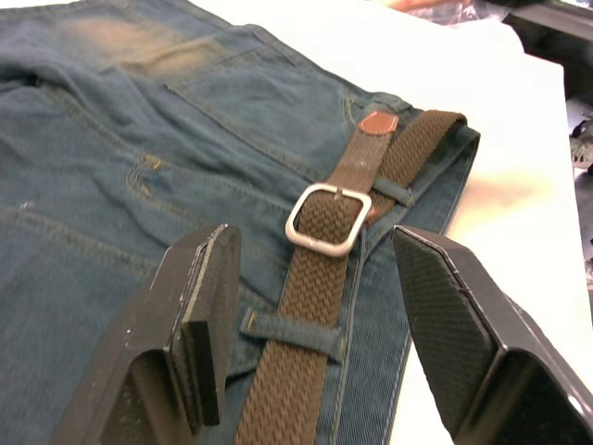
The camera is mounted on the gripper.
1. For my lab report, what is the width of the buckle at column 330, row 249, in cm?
4.2 centimetres
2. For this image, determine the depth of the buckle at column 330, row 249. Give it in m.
0.202 metres
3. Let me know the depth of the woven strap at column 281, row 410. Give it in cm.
15.3 centimetres
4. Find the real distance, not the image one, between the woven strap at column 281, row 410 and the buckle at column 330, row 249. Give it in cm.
8.5 centimetres
